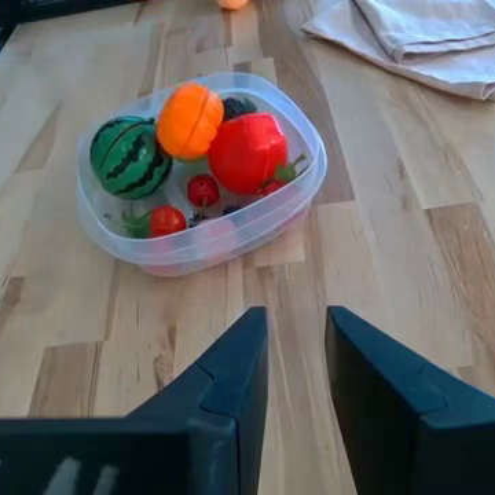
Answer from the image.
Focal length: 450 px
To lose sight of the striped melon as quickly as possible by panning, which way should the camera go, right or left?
right

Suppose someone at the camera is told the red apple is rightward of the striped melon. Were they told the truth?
yes

